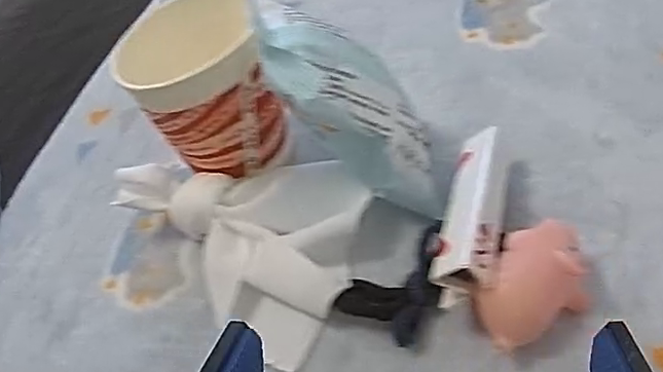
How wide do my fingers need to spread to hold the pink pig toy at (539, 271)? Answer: 4.2 centimetres.
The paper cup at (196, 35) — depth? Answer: 27.7 centimetres.
